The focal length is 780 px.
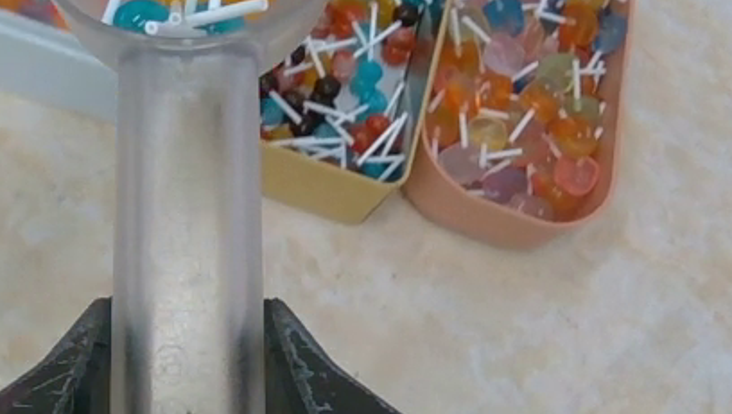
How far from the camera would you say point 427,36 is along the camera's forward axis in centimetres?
41.0

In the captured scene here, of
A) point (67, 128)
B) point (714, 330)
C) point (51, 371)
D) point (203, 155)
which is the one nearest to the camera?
point (51, 371)

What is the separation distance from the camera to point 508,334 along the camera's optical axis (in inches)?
15.86

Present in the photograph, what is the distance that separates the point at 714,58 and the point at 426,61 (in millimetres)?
224

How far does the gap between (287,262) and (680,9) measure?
31.8 centimetres

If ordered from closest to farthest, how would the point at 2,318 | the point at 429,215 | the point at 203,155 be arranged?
1. the point at 203,155
2. the point at 2,318
3. the point at 429,215

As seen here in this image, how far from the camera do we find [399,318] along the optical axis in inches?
15.16

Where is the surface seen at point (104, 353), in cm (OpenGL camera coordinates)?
(-3.9, -2.2, -11.1)

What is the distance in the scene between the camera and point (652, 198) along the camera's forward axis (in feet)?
1.53

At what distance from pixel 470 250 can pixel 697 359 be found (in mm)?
130

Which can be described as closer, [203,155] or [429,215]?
[203,155]

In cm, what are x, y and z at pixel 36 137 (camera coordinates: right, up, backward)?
(-15.8, 3.4, -35.2)

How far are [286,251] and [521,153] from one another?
12.5cm

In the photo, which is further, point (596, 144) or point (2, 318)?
point (596, 144)

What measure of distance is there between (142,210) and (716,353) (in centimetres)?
39.2

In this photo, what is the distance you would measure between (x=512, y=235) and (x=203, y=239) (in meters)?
0.29

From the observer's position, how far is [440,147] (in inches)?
15.42

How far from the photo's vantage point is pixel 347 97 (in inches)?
16.09

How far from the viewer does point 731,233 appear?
0.48 meters

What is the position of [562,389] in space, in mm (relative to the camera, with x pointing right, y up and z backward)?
(93, -89, -401)

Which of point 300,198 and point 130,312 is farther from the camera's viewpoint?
point 300,198

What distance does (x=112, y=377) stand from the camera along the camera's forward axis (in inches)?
4.38

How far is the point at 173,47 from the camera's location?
0.13m
